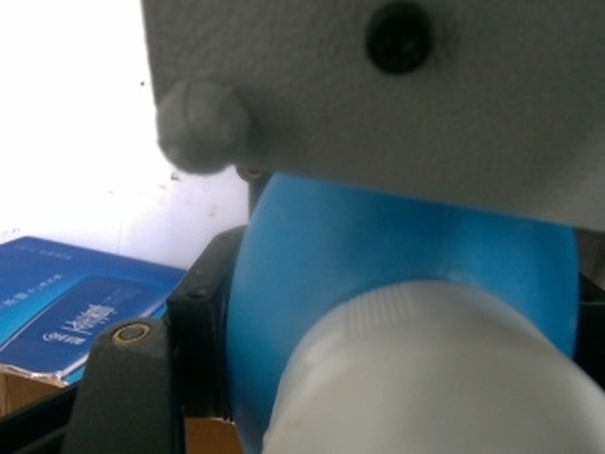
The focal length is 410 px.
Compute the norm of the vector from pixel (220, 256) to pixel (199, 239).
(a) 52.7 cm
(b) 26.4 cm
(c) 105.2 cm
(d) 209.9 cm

(b)

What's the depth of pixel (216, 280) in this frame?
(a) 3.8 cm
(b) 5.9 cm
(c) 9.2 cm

(c)

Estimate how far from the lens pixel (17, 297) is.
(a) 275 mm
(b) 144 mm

(a)

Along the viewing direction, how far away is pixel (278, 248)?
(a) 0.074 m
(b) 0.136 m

(a)

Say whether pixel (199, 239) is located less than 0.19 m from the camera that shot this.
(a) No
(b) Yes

(a)

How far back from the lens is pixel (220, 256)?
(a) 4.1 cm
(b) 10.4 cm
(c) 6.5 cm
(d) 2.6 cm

(b)

